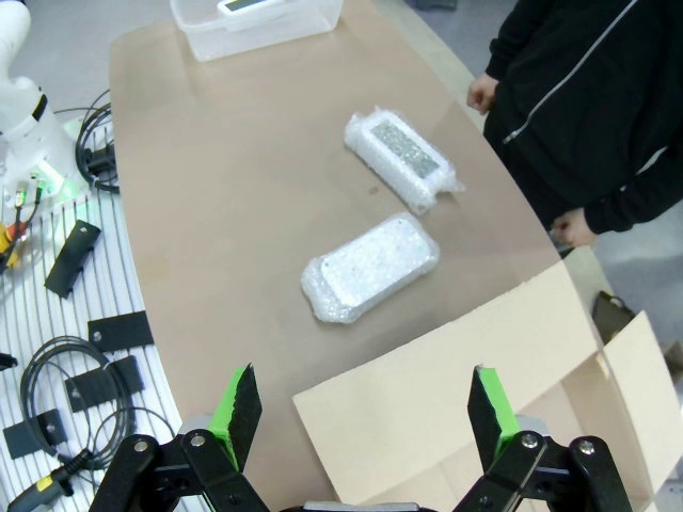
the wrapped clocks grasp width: 3.1 inches
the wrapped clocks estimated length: 6.8 inches
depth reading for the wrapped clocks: 18.0 inches
